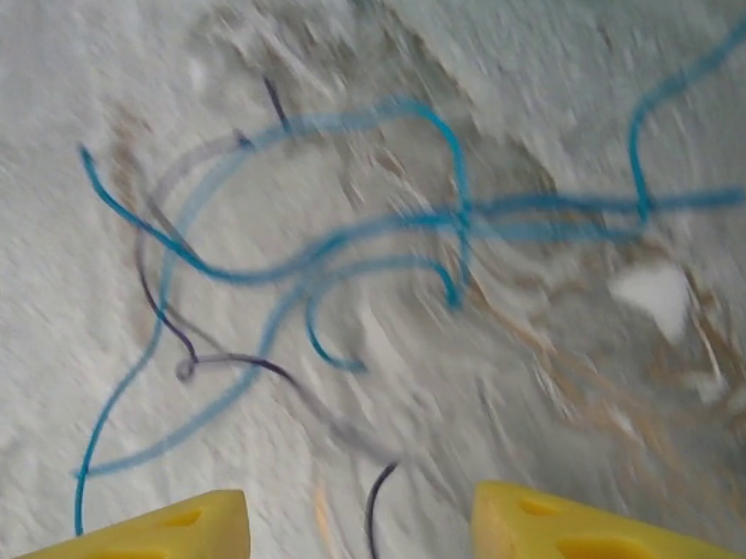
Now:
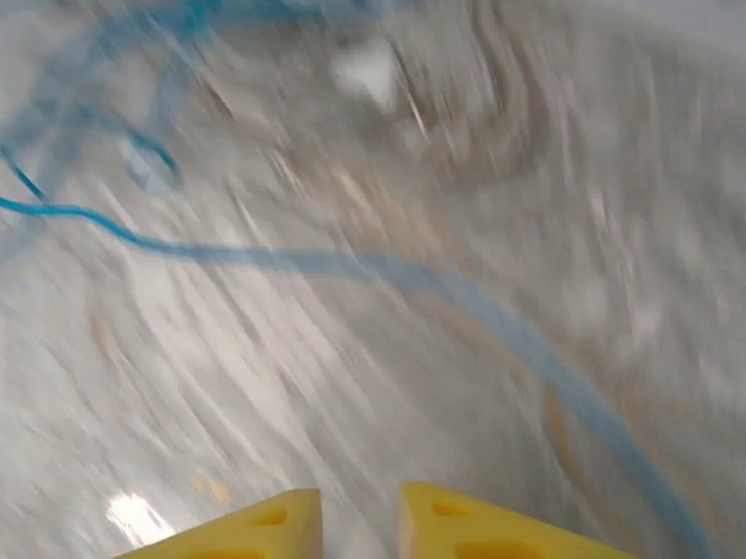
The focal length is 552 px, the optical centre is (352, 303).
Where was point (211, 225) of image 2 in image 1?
[458, 430]
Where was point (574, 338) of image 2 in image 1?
out of view
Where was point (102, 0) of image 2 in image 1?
[344, 136]
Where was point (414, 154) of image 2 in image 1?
[708, 407]
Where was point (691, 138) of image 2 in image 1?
out of view
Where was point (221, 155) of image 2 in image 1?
[473, 349]
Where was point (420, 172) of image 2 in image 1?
[714, 432]
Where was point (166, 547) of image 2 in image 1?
on the gripper
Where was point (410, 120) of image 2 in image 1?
[704, 364]
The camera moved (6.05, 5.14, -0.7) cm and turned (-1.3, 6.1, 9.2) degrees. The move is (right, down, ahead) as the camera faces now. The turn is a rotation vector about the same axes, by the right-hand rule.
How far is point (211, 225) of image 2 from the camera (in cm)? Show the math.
Same point in image 1: (458, 430)
Lens distortion: small
Corrected for the turn = (458, 430) rotated by (1.3, -6.1, -9.2) degrees = (415, 401)
Parallax in x = 415 − 211 = 204 px
Pixels from centre = 415 − 352 = 63 px
Depth = (focal length × move right − pixels from centre × move ahead) / parallax = (552 × 6.05 − 63 × (-0.7)) / 204 = (3339.6 − (-44.1)) / 204 = 3383.7 / 204 = 16.6 cm
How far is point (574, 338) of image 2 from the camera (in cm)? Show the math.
Same point in image 1: out of view, so can't triangulate
Estimated depth ≈ 13.0 cm
